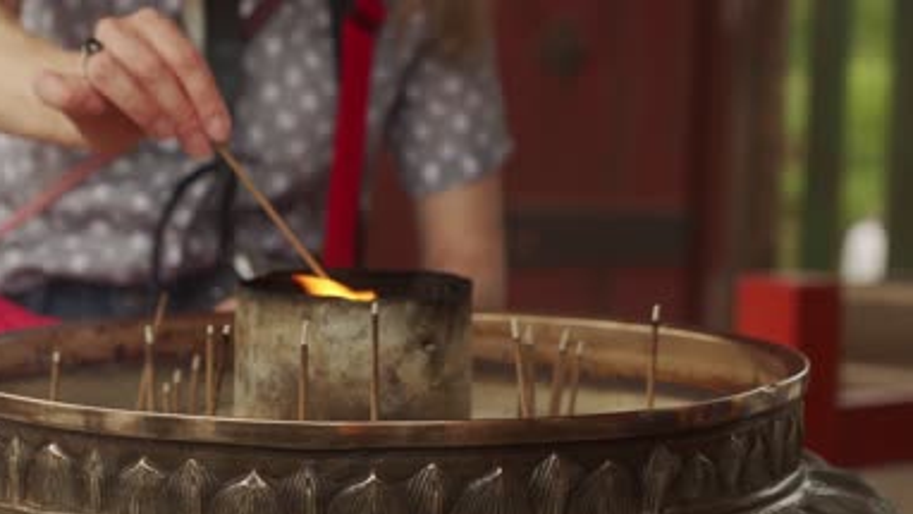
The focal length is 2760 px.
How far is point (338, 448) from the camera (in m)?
1.384
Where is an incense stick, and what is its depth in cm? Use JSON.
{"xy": [271, 211], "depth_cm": 161.4}
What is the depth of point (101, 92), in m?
1.618
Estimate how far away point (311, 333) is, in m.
1.559
